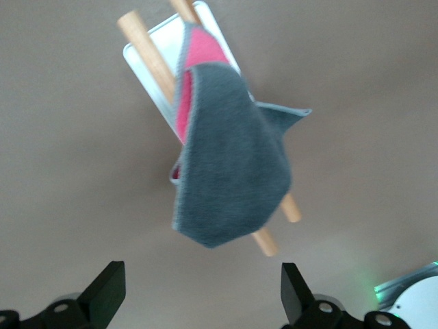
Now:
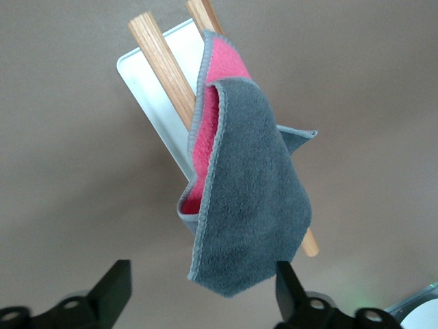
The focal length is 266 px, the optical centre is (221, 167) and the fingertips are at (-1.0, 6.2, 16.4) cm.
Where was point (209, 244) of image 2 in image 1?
[188, 200]
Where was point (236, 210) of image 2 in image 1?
[212, 174]
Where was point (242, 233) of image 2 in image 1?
[218, 194]
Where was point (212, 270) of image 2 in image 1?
[193, 222]
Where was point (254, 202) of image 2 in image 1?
[229, 168]
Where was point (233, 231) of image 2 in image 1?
[209, 191]
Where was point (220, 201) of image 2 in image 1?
[197, 166]
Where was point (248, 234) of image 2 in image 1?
[223, 195]
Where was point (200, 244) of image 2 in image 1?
[180, 200]
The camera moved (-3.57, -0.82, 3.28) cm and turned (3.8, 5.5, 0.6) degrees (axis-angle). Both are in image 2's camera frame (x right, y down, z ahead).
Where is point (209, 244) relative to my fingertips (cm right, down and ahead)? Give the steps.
In image 1: (188, 200)
Lens distortion: small
Corrected for the turn = (188, 200) rotated by (-3.8, -5.5, -0.6) degrees = (162, 219)
Parallax in x = 162 - 209 = -47 px
Pixels from centre = 162 - 221 = -59 px
Depth = (focal length * move right - pixels from centre * move ahead) / parallax = (266 * (-3.57) - (-59) * 3.28) / (-47) = (-949.62 - (-193.52)) / (-47) = -756.1 / (-47) = 16.1 cm
Right of the camera = (x - centre x) * depth / focal length = (209 - 221) * 16.1 / 266 = -0.7 cm
Down from the camera = (y - centre y) * depth / focal length = (244 - 167) * 16.1 / 266 = 4.7 cm
From the fingertips = (right, down, depth) - fingertips = (-0.7, 4.7, 16.1) - (-1.0, 6.2, 16.4) = (0.3, -1.5, -0.3) cm
Is that point where the fingertips would close? maybe
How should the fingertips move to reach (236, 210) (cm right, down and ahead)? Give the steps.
In image 1: (212, 174)
Lens distortion: small
Corrected for the turn = (212, 174) rotated by (-3.8, -5.5, -0.6) degrees = (186, 192)
Parallax in x = 186 - 236 = -50 px
Pixels from centre = 186 - 221 = -35 px
Depth = (focal length * move right - pixels from centre * move ahead) / parallax = (266 * (-3.57) - (-35) * 3.28) / (-50) = (-949.62 - (-114.8)) / (-50) = -834.82 / (-50) = 16.7 cm
Right of the camera = (x - centre x) * depth / focal length = (236 - 221) * 16.7 / 266 = 0.9 cm
Down from the camera = (y - centre y) * depth / focal length = (210 - 167) * 16.7 / 266 = 2.7 cm
From the fingertips = (right, down, depth) - fingertips = (0.9, 2.7, 16.7) - (-1.0, 6.2, 16.4) = (1.9, -3.5, 0.3) cm
Is that point where the fingertips would close? no
